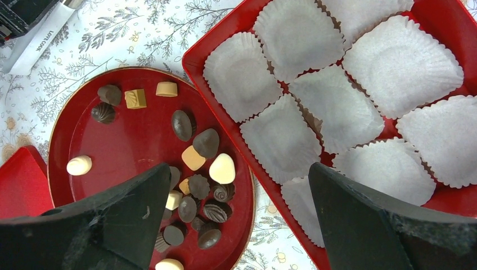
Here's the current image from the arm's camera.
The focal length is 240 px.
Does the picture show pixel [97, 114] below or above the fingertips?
above
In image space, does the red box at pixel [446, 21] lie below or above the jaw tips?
above
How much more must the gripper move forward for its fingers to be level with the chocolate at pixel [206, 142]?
3.6 inches
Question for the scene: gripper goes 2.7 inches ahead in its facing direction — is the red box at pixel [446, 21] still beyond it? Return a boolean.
true
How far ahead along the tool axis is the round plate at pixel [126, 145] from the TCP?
4.8 inches
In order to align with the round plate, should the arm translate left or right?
left
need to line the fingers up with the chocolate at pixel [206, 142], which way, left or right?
left
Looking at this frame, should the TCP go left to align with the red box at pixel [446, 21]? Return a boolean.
false
